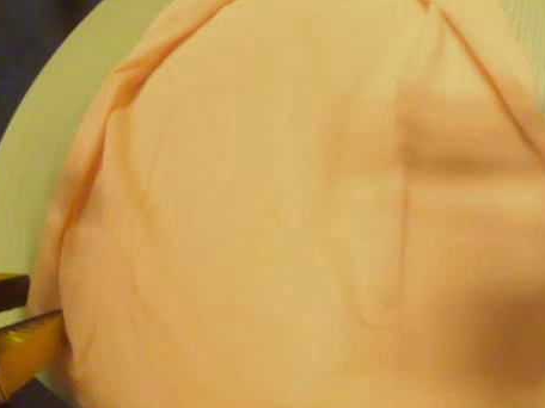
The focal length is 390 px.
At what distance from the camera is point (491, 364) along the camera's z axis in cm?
10.5

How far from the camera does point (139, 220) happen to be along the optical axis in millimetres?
206

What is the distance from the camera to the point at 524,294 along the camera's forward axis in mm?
106

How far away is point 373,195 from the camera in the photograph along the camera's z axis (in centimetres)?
14.5

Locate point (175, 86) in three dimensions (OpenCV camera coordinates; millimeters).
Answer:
(-72, -84, 236)

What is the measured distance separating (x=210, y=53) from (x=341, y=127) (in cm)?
12.8

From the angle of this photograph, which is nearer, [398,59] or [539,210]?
[539,210]

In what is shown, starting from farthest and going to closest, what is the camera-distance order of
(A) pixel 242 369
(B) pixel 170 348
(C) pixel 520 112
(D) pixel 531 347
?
(B) pixel 170 348 > (A) pixel 242 369 > (C) pixel 520 112 > (D) pixel 531 347

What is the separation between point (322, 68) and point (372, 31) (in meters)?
0.034

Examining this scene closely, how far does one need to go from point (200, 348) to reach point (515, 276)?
0.141 m

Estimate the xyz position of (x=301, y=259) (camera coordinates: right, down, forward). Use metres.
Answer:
(0.012, 0.025, 0.153)

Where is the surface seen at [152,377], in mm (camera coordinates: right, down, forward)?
(-74, 93, 180)

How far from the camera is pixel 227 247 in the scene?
0.565 ft

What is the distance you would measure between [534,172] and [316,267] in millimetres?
94

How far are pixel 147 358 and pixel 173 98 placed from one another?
0.163m

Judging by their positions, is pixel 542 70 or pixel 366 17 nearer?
pixel 542 70

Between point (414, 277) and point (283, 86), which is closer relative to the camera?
point (414, 277)

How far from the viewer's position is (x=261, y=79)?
200 mm

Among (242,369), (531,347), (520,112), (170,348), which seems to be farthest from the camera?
(170,348)

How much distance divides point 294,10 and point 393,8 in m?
0.067

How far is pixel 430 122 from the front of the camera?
14.4 centimetres

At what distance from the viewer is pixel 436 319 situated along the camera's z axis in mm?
120

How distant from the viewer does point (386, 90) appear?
0.522 ft
